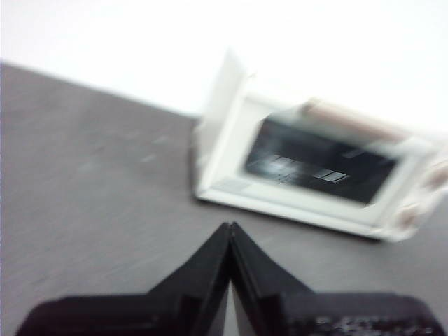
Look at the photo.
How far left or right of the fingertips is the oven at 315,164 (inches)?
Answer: 4.6 inches to the right
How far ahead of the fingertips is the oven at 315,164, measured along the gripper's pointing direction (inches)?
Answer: 12.1 inches
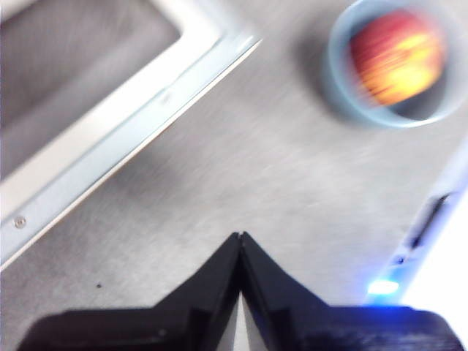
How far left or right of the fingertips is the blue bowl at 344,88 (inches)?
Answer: 3.5 inches to the right
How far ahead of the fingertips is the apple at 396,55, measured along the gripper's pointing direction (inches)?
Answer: 6.9 inches
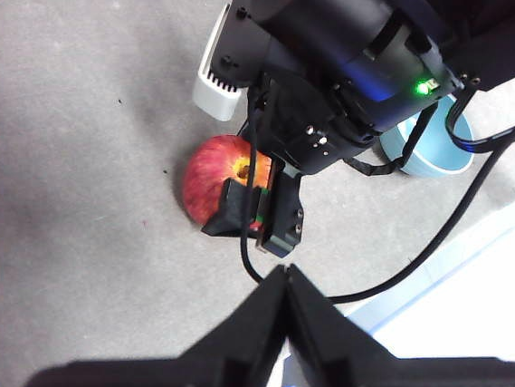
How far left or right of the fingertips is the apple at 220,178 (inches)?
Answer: 2.1 inches to the left
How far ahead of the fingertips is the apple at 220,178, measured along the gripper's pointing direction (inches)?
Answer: 7.9 inches
